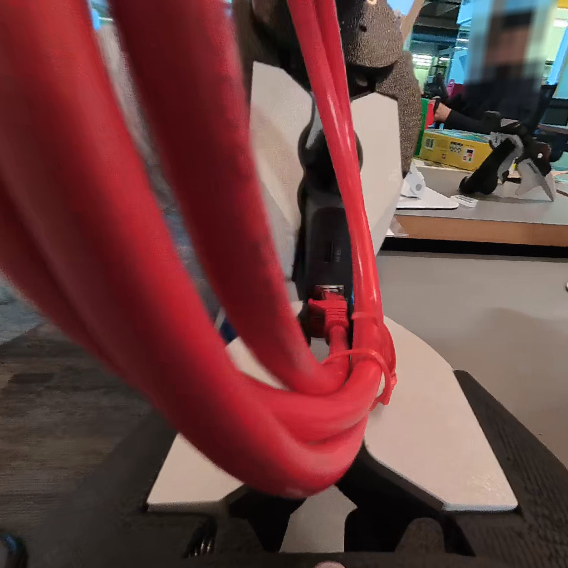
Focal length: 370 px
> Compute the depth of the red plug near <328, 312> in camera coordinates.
11.6 cm
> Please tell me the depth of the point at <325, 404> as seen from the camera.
5.9 cm
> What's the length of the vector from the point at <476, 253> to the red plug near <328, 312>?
47.4 cm
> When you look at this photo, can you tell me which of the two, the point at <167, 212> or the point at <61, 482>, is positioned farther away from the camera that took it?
the point at <61, 482>
